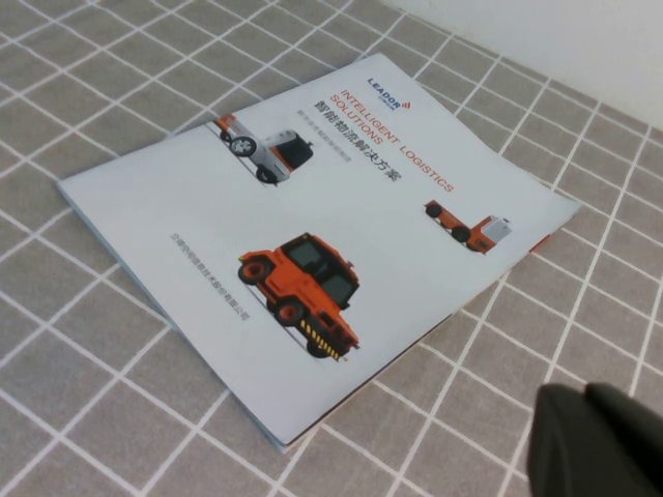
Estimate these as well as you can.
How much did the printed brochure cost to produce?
Can't tell from the photo
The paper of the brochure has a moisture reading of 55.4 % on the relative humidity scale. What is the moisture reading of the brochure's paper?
55.4 % relative humidity
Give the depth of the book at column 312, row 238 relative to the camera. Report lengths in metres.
0.404 m
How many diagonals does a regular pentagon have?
A regular pentagon has five diagonals.
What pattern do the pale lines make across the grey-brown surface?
A grid of tiles
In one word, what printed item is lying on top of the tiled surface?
Brochure
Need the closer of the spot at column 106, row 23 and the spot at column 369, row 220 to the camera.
the spot at column 369, row 220
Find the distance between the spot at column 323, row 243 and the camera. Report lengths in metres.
0.403 m
